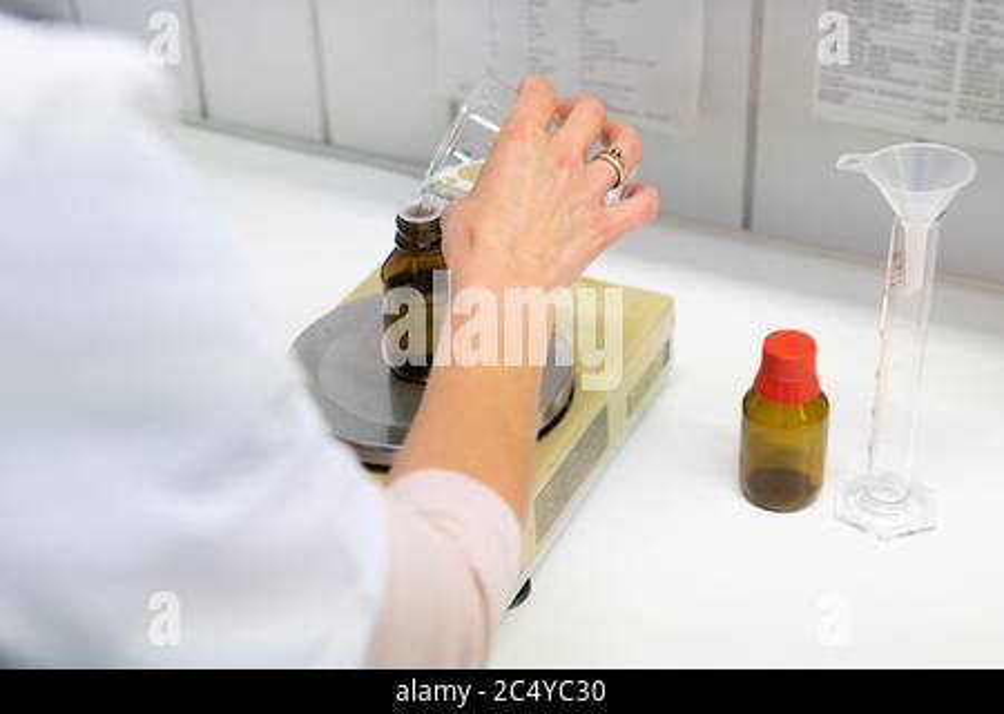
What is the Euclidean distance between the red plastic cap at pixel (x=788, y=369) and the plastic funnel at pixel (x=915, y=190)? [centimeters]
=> A string stretched from the red plastic cap at pixel (x=788, y=369) to the plastic funnel at pixel (x=915, y=190) would measure 12.9 cm.
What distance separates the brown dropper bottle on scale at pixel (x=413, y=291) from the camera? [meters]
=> Looking through the camera, the brown dropper bottle on scale at pixel (x=413, y=291) is about 1.219 m away.
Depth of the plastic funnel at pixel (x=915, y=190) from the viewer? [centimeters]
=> The camera sees the plastic funnel at pixel (x=915, y=190) at a depth of 120.3 cm.
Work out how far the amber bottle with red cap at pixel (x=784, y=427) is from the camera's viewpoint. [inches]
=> From the lens, the amber bottle with red cap at pixel (x=784, y=427) is about 47.6 in away.
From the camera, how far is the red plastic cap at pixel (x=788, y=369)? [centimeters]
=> Looking through the camera, the red plastic cap at pixel (x=788, y=369) is about 117.3 cm away.
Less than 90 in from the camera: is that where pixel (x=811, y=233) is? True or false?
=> True.
